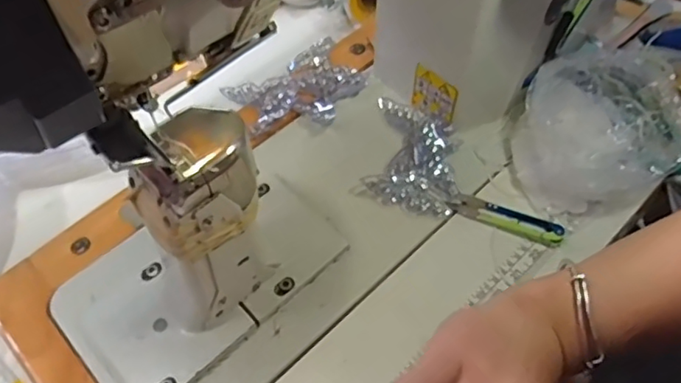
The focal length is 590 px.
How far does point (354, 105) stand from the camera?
0.584 metres

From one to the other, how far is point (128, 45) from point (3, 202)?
0.423 metres

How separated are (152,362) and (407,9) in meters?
0.351

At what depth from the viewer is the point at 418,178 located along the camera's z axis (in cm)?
53.4

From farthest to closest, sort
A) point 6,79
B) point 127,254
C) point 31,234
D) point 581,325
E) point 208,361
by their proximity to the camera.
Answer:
point 31,234, point 127,254, point 208,361, point 581,325, point 6,79

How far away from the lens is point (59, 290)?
487mm

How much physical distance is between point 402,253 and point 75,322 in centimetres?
26.6

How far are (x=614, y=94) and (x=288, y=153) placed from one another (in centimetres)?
30.8

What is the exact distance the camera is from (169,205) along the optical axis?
34.1cm

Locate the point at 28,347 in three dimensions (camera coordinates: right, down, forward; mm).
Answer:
(-240, 119, 462)

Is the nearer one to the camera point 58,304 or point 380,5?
point 58,304

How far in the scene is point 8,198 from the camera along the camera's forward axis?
0.579 m

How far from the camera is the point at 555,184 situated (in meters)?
0.499

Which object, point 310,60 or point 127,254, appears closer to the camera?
point 127,254

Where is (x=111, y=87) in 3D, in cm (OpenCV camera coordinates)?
(-9.7, -4.4, 24.9)

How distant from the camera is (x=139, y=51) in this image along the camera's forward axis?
24.4cm

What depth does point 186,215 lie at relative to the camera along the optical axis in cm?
34.4

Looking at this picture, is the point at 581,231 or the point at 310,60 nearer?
the point at 581,231

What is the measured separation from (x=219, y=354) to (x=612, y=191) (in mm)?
343

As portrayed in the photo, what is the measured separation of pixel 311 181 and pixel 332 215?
41 mm

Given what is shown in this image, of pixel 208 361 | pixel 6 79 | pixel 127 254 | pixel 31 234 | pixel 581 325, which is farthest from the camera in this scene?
pixel 31 234

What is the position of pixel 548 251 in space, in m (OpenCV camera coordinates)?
(0.173, 0.049, 0.489)

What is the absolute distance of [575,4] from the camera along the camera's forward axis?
51.0 centimetres
